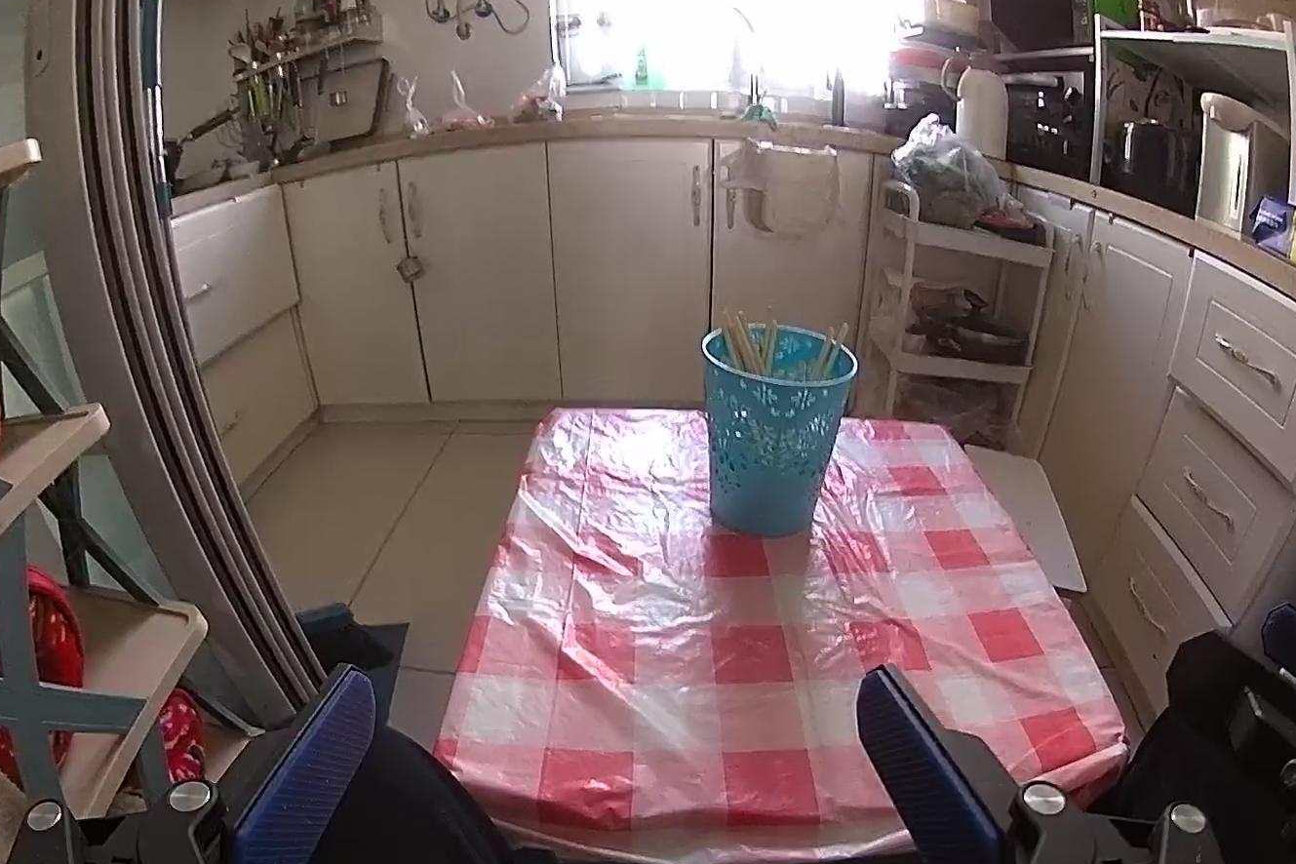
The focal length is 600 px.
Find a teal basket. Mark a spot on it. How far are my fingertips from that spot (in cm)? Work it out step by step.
Where the fingertips would meet: pixel (610, 657), depth ≈ 13.1 cm
Teal basket: pixel (770, 428), depth ≈ 45.3 cm
Ahead = object depth − fingertip depth = 45.3 − 13.1 = 32.2 cm
Right of the fingertips ≈ 12.3 cm
Down from the fingertips ≈ -9.1 cm
Total distance = √(ahead² + right² + down²) = √(32.2² + 12.3² + (-9.1)²) = 35.7 cm
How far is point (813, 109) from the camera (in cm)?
150.3
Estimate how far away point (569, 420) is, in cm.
70.1
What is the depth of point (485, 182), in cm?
122.0
